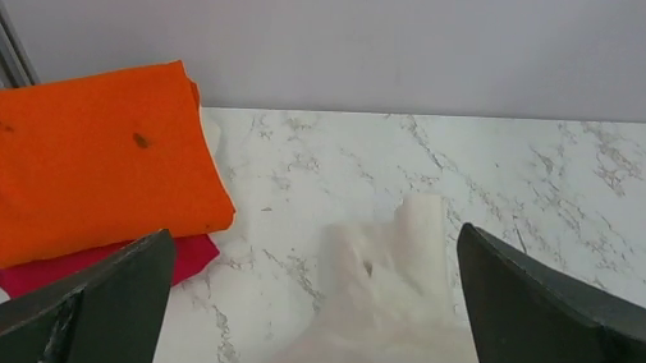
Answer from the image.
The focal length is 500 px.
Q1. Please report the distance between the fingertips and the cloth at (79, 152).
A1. 385 mm

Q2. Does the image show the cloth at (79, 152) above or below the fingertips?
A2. above

